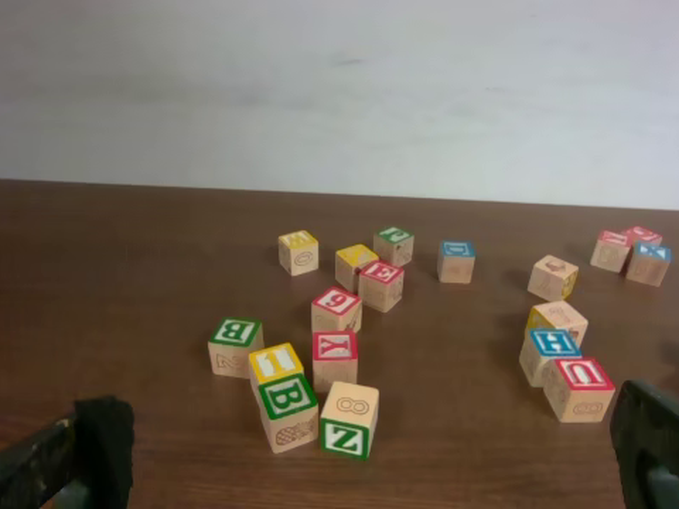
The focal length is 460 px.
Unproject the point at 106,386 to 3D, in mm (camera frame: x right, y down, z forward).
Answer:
(-162, 93, 326)

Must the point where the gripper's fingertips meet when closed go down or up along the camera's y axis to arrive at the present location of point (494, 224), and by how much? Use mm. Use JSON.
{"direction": "up", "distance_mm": 71}

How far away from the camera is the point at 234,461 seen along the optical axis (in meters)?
0.275

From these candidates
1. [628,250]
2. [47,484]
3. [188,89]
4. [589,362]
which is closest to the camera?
[47,484]

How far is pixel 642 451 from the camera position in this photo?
79 mm

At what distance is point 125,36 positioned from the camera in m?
0.547

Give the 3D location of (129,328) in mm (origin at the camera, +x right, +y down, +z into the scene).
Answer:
(-171, 61, 381)

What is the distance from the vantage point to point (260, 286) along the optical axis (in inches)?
17.15

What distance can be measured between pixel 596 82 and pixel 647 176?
0.150 meters

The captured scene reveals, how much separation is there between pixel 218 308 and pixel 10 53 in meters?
0.445

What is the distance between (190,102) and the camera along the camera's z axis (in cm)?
58.1

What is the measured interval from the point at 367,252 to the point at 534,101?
0.302 meters

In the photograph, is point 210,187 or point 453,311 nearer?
point 453,311

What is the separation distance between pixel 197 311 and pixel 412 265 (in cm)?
21.3

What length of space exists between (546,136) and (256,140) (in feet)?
1.209

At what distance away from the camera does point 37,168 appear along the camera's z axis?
2.114ft

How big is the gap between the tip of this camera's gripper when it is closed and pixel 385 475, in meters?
0.198

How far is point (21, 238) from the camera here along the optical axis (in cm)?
50.9

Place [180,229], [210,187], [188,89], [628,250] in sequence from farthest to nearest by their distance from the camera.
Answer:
[210,187] > [188,89] > [180,229] > [628,250]

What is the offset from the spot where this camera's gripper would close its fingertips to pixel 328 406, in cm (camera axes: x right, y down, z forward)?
(-0.9, 5.6, 17.7)

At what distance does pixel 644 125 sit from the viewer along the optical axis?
0.547 m

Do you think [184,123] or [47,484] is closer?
[47,484]

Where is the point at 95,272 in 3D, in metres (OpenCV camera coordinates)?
(-0.235, 0.017, 0.452)

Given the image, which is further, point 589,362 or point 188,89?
point 188,89

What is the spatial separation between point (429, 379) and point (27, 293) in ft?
1.185

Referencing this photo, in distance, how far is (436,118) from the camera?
1.855 feet

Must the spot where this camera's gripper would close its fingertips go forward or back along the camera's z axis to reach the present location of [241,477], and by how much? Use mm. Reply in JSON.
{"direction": "forward", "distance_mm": 171}
